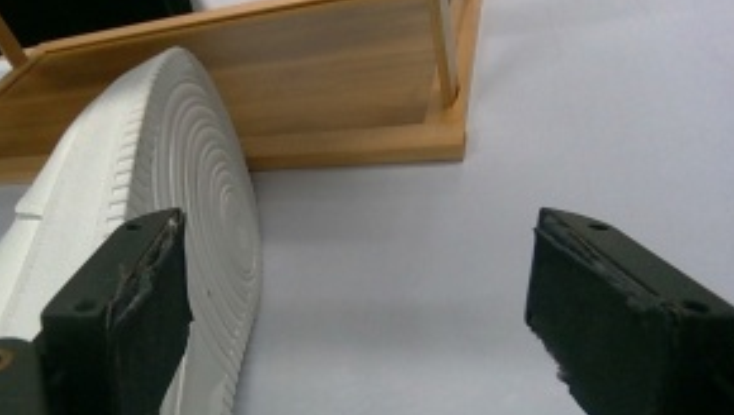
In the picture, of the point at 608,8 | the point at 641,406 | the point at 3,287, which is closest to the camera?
the point at 641,406

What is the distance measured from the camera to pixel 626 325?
78mm

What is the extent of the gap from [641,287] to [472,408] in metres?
0.127

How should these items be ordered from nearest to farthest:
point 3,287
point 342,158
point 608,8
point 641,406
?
point 641,406
point 3,287
point 342,158
point 608,8

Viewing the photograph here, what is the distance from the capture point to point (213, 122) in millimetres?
236

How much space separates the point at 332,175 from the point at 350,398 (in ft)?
0.422

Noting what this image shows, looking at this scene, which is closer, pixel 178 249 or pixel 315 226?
pixel 178 249

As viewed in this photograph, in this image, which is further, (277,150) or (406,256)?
(277,150)

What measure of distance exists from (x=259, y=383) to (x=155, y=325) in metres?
0.145

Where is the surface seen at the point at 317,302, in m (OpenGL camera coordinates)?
(-0.022, -0.041, -0.236)

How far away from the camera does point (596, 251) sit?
89mm

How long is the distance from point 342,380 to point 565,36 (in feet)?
0.811

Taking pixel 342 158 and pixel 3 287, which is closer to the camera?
pixel 3 287

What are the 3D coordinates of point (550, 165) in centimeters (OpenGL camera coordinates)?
(8.4, 1.9, -26.5)

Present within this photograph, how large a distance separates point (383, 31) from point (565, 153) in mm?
176

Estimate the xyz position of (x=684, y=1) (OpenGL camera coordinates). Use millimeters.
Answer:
(183, 120, -339)

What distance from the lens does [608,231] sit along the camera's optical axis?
9.6cm

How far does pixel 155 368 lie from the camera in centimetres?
7.9

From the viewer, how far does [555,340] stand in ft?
0.319

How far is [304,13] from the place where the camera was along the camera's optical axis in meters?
0.447

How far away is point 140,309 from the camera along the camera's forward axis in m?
0.073

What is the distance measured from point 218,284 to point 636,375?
157 mm

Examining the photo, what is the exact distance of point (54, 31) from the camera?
1.506 meters
